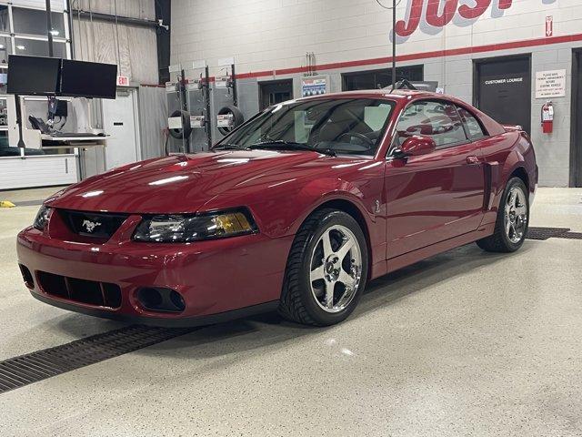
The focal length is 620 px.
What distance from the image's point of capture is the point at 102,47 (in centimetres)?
1420

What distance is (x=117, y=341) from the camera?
112 inches

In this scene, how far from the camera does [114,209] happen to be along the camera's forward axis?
8.43 ft

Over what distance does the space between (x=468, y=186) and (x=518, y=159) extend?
787 mm

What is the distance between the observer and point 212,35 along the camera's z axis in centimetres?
1405

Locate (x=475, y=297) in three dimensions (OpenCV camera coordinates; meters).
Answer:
(1.02, 0.44, 3.43)

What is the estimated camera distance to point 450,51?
10.3 m

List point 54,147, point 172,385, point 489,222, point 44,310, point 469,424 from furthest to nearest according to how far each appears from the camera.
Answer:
point 54,147
point 489,222
point 44,310
point 172,385
point 469,424

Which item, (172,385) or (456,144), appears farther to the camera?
(456,144)

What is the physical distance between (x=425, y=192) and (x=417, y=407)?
161cm

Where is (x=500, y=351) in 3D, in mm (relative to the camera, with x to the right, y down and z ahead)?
(880, 559, 2590)

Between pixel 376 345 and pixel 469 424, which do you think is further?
pixel 376 345

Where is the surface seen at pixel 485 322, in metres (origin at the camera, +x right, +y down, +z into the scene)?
(0.94, 0.50, 2.98)

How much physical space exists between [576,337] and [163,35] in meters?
14.2

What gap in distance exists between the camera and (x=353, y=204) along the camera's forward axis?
3021 mm

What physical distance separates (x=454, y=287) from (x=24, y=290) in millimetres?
2656

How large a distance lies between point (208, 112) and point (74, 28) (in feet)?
11.7

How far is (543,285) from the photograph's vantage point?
3631 mm

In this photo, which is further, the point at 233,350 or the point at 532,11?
the point at 532,11

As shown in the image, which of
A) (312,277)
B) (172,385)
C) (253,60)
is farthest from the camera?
(253,60)

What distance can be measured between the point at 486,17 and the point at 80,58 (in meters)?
8.81

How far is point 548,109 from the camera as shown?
9242 mm

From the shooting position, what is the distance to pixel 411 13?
10.6 m
